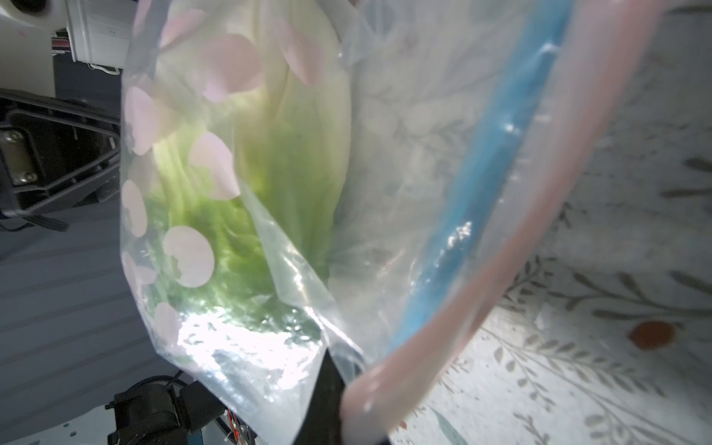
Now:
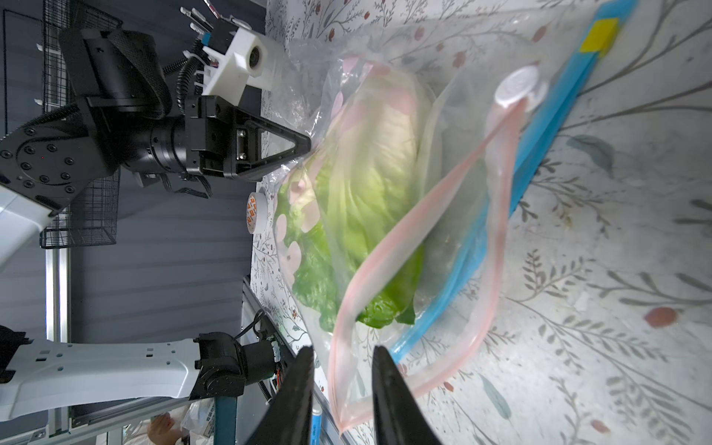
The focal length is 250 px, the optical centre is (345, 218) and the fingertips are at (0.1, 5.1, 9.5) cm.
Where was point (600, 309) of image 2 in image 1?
[568, 326]
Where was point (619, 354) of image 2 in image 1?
[598, 385]
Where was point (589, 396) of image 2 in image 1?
[565, 439]
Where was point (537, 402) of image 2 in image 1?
[502, 443]
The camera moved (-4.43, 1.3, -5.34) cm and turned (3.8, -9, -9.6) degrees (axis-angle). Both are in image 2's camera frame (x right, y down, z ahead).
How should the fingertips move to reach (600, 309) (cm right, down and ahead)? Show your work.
Match in image 1: (568, 326)
Lens distortion: small
Corrected for the turn = (568, 326) rotated by (-3.8, 9, 9.6) degrees = (633, 416)
Parallax in y = 416 - 309 = 107 px
Pixels from centre = 416 - 218 = 198 px
Depth = (focal length * move down - pixels from centre * move ahead) / parallax = (250 * 1.3 - 198 * (-5.34)) / 107 = (325 - (-1057.32)) / 107 = 1382.32 / 107 = 12.9 cm
Right of the camera: about 13.2 cm
Down from the camera: about 4.4 cm
Offset = (right, down, depth) - fingertips = (13.2, 4.4, 12.9) - (0.1, 5.1, 9.5) = (13.1, -0.7, 3.4) cm
Is that point where the fingertips would close? no
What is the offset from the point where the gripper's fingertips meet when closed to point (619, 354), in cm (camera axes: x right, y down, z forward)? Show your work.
Match in image 1: (598, 385)
Lens distortion: small
Corrected for the turn = (598, 385) rotated by (-3.8, 9, 9.6) degrees = (669, 503)
Parallax in y = 503 - 354 = 149 px
Pixels from centre = 503 - 218 = 285 px
Depth = (focal length * move down - pixels from centre * move ahead) / parallax = (250 * 1.3 - 285 * (-5.34)) / 149 = (325 - (-1521.9)) / 149 = 1846.9 / 149 = 12.4 cm
Right of the camera: about 13.7 cm
Down from the camera: about 6.4 cm
Offset = (right, down, depth) - fingertips = (13.7, 6.4, 12.4) - (0.1, 5.1, 9.5) = (13.6, 1.3, 2.9) cm
Is that point where the fingertips would close? no
